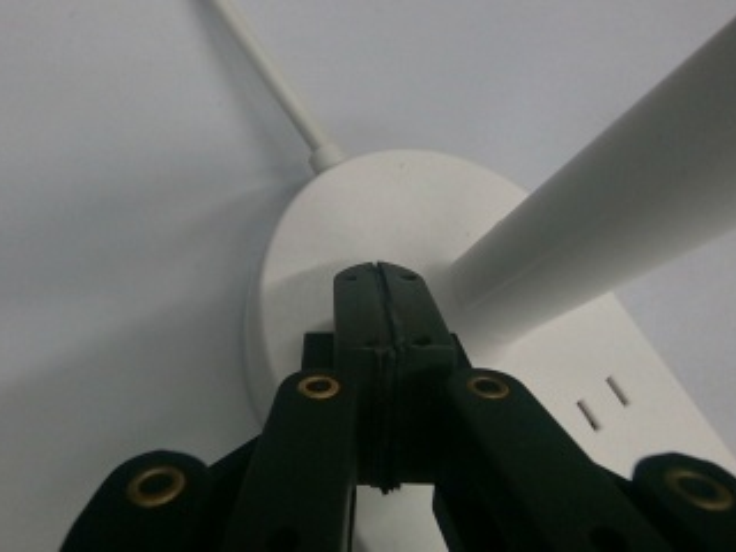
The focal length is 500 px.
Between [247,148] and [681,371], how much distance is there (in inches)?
6.78

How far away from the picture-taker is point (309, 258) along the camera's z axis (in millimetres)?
116

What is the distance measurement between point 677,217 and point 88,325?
0.408 feet

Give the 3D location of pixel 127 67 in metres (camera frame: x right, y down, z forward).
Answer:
(-0.077, -0.067, 0.154)

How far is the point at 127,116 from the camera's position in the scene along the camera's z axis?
0.484 feet

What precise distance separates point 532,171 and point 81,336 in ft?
0.558

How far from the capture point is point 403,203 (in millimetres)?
133

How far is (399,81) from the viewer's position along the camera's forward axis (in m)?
0.197

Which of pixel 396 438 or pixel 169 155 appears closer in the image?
pixel 396 438

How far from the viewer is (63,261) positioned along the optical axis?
4.90 inches

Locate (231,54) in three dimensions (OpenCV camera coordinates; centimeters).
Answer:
(-4.8, -7.8, 17.1)

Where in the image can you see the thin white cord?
[272,79]

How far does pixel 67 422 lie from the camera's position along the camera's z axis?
11.1 cm

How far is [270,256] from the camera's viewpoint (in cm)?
11.3

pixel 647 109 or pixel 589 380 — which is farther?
pixel 589 380

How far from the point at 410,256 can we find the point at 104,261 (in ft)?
0.265

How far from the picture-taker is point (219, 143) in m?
0.155

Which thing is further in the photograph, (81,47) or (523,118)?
(523,118)
